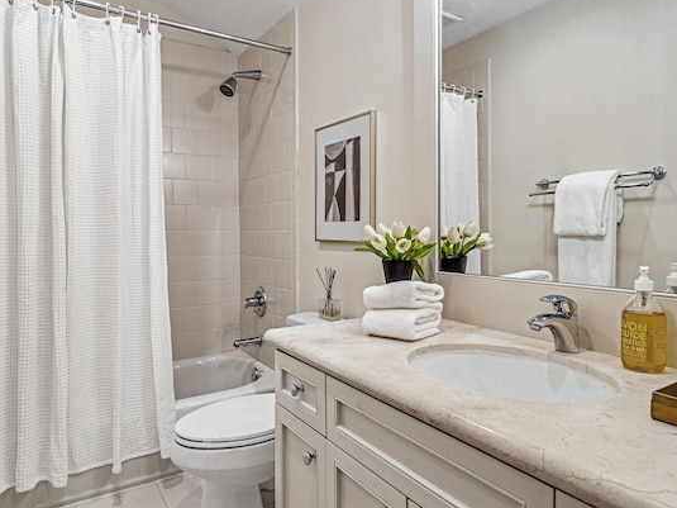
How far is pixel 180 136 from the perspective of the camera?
2690 mm

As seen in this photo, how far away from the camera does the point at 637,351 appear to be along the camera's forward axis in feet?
3.01

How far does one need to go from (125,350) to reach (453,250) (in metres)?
1.49

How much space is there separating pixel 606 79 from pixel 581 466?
905mm

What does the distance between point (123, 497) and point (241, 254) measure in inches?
58.8

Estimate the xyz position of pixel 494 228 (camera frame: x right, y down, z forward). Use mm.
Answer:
(464, -76, 1339)

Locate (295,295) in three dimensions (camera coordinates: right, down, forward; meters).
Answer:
(-0.23, 0.22, 2.30)

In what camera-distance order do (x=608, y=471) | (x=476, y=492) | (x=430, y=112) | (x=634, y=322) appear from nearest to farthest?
(x=608, y=471), (x=476, y=492), (x=634, y=322), (x=430, y=112)

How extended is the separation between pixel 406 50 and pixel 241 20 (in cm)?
137

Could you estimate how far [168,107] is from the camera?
2637 mm

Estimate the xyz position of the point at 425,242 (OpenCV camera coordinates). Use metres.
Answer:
(0.26, -0.03, 1.34)

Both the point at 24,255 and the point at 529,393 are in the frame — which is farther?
the point at 24,255

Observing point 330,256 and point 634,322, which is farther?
point 330,256

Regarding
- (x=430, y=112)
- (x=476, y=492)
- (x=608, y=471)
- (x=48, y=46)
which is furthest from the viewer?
(x=48, y=46)

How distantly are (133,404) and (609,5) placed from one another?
2.22 m

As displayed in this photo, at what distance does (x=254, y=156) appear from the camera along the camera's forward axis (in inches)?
106

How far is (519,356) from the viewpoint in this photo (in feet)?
3.66

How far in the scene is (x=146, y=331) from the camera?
1995 mm

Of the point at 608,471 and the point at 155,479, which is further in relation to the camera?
the point at 155,479

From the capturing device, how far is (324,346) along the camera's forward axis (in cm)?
115

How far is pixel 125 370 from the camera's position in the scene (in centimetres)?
196

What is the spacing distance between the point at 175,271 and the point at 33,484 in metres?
1.27

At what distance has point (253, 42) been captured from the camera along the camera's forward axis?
7.52 ft
